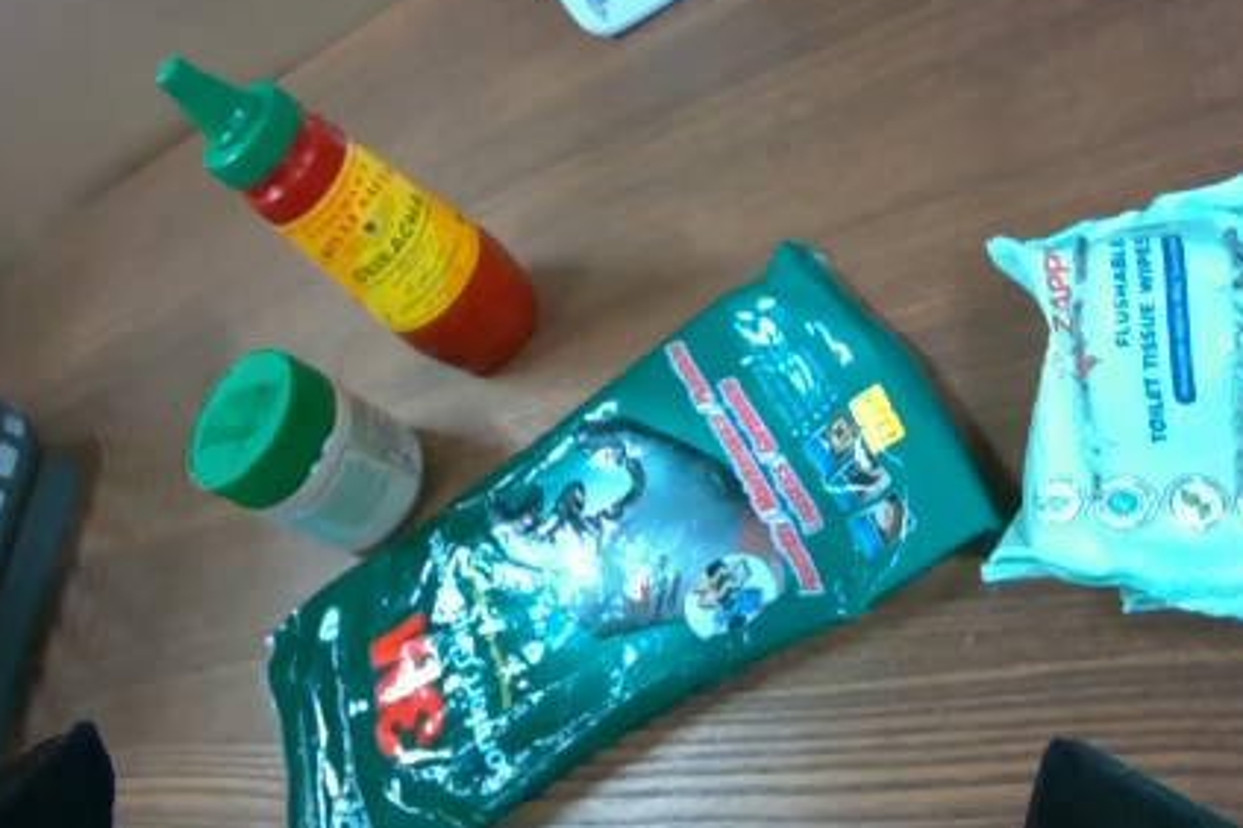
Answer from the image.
1. With the photo rotated by two full turns, is the green lid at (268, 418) to the left or right of the green pouch?
left
2. Which would be the incorrect pick if the instruction was 'take the one on the right in this view', the bottle at (439, 280) or the green pouch?
the bottle
3. What sign is the green lid's horizontal offset from centre if leftward counts as positive, negative or positive?
positive
4. When resizing the outline of the green pouch to match the green lid, would a scale factor below 1 be an error?
no
